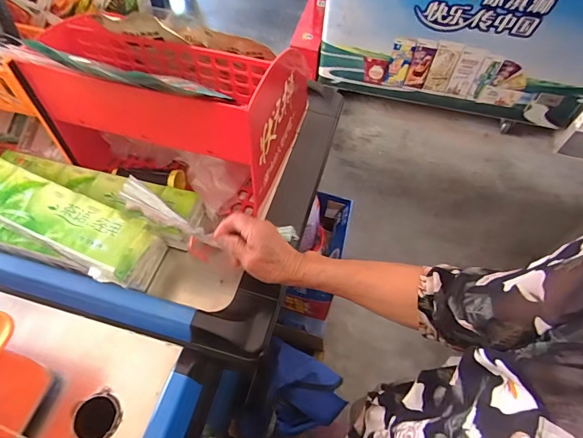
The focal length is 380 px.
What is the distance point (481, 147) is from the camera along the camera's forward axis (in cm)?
183.8

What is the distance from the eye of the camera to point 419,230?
62.77 inches

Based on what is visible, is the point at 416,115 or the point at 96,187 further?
the point at 416,115

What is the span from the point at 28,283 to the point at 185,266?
0.697 ft

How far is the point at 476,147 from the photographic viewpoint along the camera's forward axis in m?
1.837

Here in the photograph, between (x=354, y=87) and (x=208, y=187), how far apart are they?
1.459 metres

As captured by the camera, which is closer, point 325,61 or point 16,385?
point 16,385

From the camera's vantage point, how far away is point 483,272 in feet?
1.297

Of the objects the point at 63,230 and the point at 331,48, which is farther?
the point at 331,48

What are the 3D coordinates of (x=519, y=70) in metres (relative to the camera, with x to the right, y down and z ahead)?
(0.964, -0.628, 1.614)

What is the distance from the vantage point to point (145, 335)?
50.5 cm

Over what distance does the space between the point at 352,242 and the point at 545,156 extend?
1.068 m

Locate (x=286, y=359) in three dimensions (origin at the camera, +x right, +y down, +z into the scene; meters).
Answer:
(-0.012, 0.343, 0.931)

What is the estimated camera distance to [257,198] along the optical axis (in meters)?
0.583

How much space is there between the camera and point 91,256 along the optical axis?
452 mm

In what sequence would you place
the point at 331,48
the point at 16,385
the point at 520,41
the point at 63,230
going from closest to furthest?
the point at 16,385 → the point at 63,230 → the point at 520,41 → the point at 331,48

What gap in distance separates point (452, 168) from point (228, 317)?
1550 millimetres

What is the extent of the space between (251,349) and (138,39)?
0.435 metres

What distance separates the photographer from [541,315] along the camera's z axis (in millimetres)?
244

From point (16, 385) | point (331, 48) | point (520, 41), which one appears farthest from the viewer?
point (331, 48)

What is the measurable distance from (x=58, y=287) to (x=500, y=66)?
178.8cm

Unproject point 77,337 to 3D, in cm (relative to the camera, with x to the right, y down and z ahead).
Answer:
(-28.3, 15.6, 50.5)

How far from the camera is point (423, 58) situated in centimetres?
167.2
